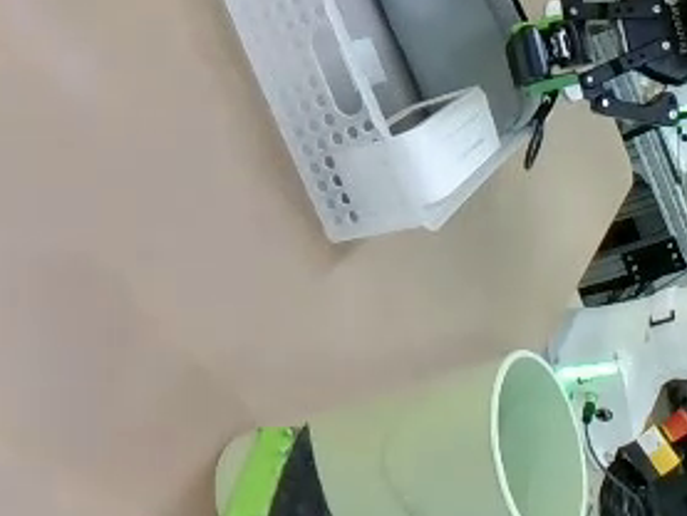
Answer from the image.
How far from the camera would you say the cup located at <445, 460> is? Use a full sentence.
The cup located at <445, 460> sits 14 inches from the camera.
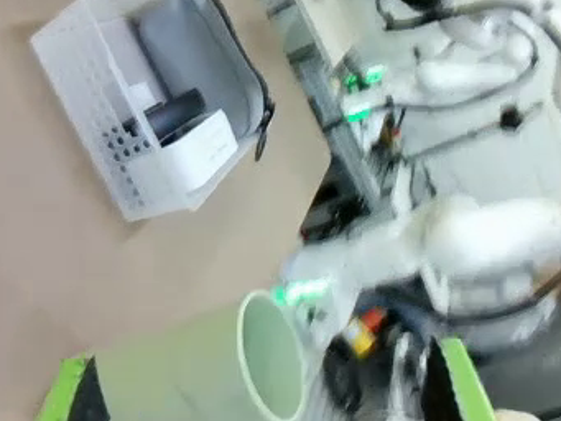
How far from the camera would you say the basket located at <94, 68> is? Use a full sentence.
The basket located at <94, 68> sits 19 inches from the camera.
